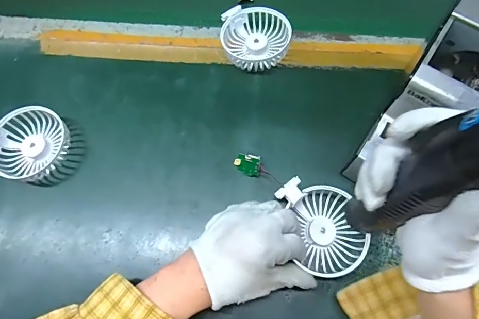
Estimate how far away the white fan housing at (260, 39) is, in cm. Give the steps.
Edge pixels: (219, 37), (291, 37)
Real size ≈ 9.6 cm
Apparent size = 291 - 219 = 72 px
Focal length ≈ 370 px
Depth = focal length * real size / apparent size = 370 * 9.6 / 72 = 49.3 cm
